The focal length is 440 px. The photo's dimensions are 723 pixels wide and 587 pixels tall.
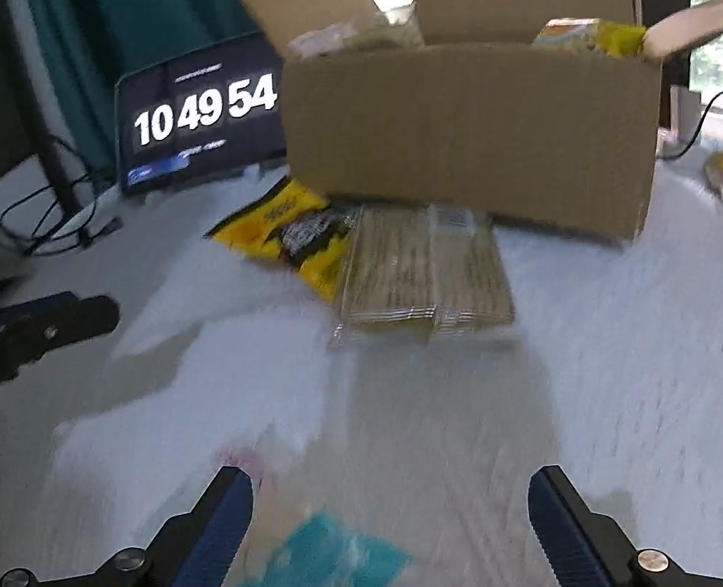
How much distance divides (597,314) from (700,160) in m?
0.285

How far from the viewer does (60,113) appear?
530 mm

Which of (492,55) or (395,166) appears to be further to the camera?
(395,166)

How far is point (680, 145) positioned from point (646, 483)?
14.70 inches

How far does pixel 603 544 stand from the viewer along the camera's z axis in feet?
0.220

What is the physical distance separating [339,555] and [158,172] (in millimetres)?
504

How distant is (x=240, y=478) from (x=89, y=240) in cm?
47.1

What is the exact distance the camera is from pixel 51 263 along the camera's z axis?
1.493 ft

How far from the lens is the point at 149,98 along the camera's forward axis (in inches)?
18.94

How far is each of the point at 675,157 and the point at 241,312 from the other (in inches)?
16.75

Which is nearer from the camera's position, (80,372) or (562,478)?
(562,478)

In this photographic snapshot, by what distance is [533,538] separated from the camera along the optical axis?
0.130m

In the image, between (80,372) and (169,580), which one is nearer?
(169,580)

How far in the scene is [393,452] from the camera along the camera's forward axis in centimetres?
17.4

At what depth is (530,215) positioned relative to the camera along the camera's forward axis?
0.269 meters

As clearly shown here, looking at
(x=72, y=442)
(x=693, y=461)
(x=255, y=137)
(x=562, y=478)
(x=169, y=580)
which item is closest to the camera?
(x=169, y=580)

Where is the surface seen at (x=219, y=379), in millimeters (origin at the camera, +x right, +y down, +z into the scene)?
(-79, 46, 232)

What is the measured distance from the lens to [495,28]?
1.368ft

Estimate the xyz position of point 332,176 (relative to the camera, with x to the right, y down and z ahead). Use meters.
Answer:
(-0.023, -0.091, 0.333)

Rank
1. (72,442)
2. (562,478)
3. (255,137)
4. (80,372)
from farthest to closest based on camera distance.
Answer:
(255,137) > (80,372) > (72,442) > (562,478)

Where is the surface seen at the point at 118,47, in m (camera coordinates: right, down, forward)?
(-0.369, -0.386, 0.518)

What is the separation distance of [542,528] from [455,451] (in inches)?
3.02

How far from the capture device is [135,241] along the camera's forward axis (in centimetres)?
42.2
